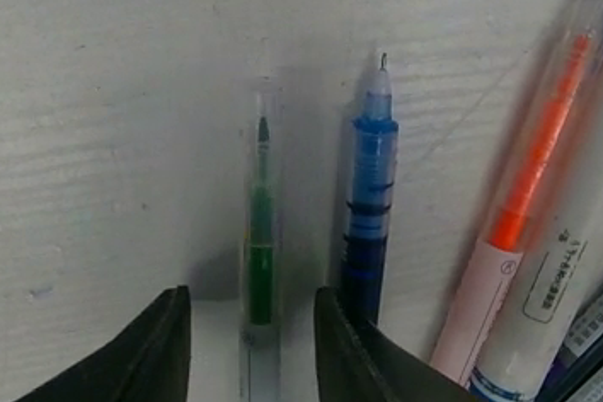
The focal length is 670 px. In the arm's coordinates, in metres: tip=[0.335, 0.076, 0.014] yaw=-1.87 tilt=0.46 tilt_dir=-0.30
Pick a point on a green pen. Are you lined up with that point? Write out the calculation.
Green pen: pixel (261, 336)
Going straight down, the gripper lands at: (250, 271)
Error right in the image ≈ 0.002 m
Error up in the image ≈ -0.018 m
Image right, in the arm's axes = (cos(yaw), sin(yaw)) = (cos(-1.87), sin(-1.87)) = (-0.295, -0.956)
Image up, in the arm's axes = (-sin(yaw), cos(yaw)) = (0.956, -0.295)
Move = error right × image right + error up × image up = 0.002 × (-0.295, -0.956) + (-0.018) × (0.956, -0.295) = (-0.018, 0.003) m
New position = tip + move = (0.335, 0.076) + (-0.018, 0.003) = (0.317, 0.079) m
Length of the move = √((-0.018)² + 0.003²) = 0.018 m
Lined up (within 0.02 m)? 0.018 < 0.02, so yes
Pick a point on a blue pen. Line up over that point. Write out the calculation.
Blue pen: pixel (373, 128)
Going straight down, the gripper lands at: (250, 271)
Error right in the image ≈ 0.025 m
Error up in the image ≈ 0.035 m
Image right, in the arm's axes = (cos(yaw), sin(yaw)) = (cos(-1.87), sin(-1.87)) = (-0.295, -0.956)
Image up, in the arm's axes = (-sin(yaw), cos(yaw)) = (0.956, -0.295)
Move = error right × image right + error up × image up = 0.025 × (-0.295, -0.956) + 0.035 × (0.956, -0.295) = (0.026, -0.034) m
New position = tip + move = (0.335, 0.076) + (0.026, -0.034) = (0.361, 0.042) m
Length of the move = √(0.026² + (-0.034)²) = 0.043 m
Lined up before moving (within 0.02 m)? 0.043 ≥ 0.02, so no
